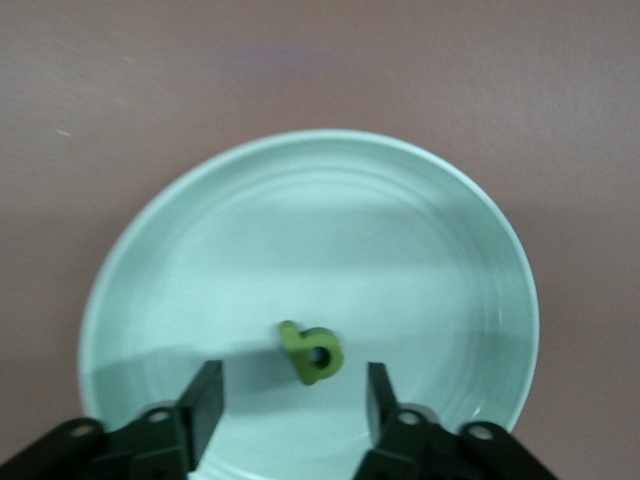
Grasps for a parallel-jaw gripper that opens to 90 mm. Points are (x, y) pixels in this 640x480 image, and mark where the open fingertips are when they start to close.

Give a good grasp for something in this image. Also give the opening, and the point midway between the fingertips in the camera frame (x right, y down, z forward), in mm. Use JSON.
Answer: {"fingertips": [[262, 378], [372, 334]], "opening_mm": 57, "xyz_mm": [-2, 56, 188]}

